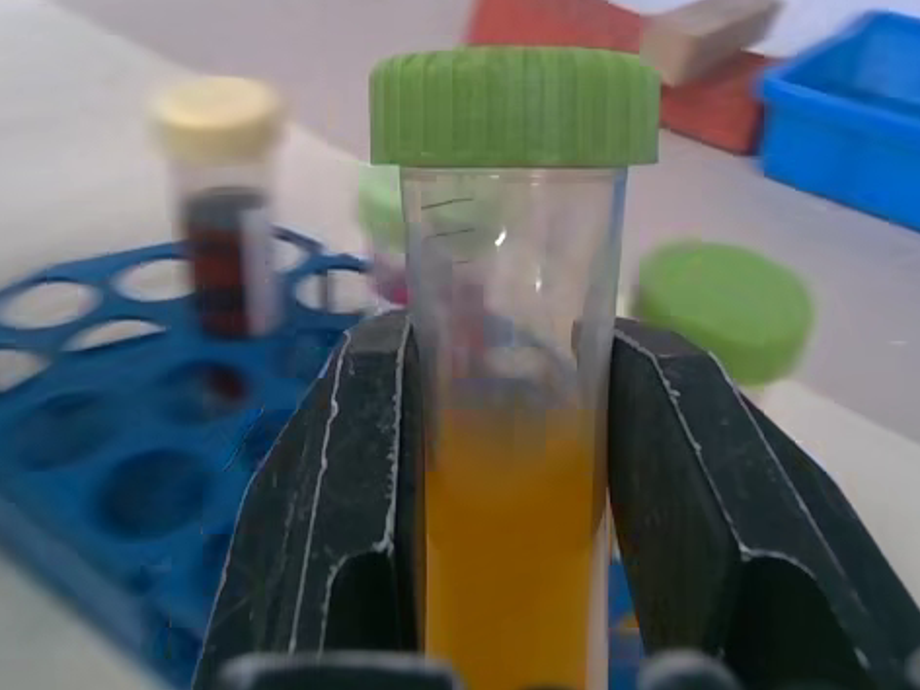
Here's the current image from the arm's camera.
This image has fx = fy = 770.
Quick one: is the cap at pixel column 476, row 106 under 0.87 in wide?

Yes.

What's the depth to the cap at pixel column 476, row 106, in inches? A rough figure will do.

That's 3 in.

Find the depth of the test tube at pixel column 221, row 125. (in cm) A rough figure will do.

Its depth is about 20 cm.

